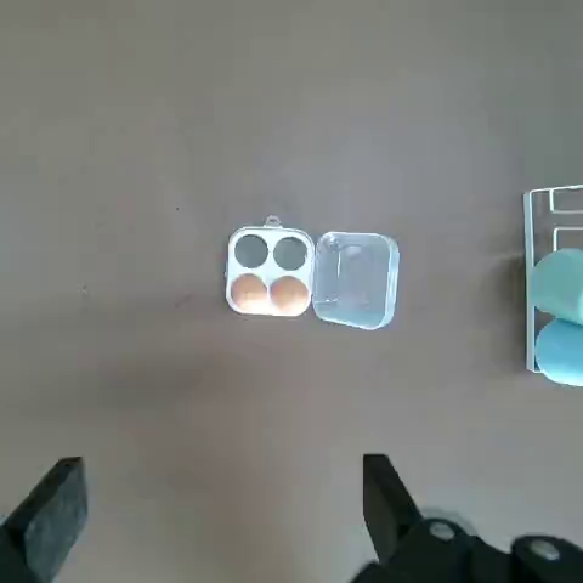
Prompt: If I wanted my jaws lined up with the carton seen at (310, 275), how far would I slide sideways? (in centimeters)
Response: Right 7.3 cm.

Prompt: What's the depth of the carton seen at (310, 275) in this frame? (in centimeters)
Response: About 55.5 cm.

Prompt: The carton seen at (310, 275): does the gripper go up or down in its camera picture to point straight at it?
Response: Up.

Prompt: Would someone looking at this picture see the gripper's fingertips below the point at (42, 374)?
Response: Yes.

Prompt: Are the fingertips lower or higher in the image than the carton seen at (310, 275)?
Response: Lower.

